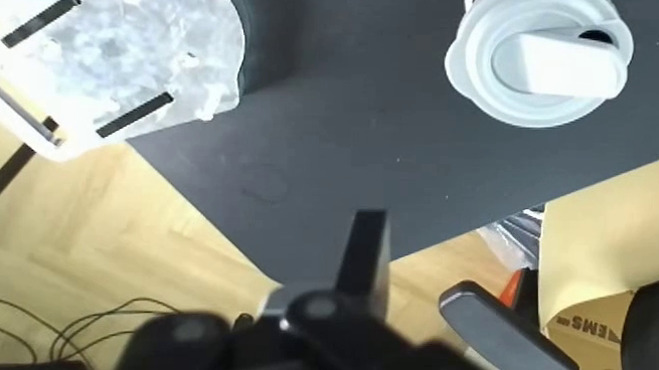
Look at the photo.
Q: What's the spatial distance between the spot at pixel column 567, row 164 and the spot at pixel column 627, row 241 (centimeters)?
A: 43.5
Q: ok so the spot at pixel column 627, row 241 and the spot at pixel column 25, row 303, which one is further away from the camera in this shot
A: spot at pixel column 25, row 303
Q: How far back from the lens is the spot at pixel column 94, row 231 (centimeters)?
A: 206.3
Q: closest to cam between the spot at pixel column 551, row 119 and the spot at pixel column 567, row 164?
A: spot at pixel column 551, row 119
Q: Distance of the spot at pixel column 166, row 11 relative to the spot at pixel column 276, row 29 (centimeters)?
A: 9.1
Q: From where this photo was taken, how far away is the spot at pixel column 276, row 29 (centimeters)?
A: 66.1
Q: Estimate how far from the lens the spot at pixel column 166, row 11 is. Measure in centimeters.
A: 64.8
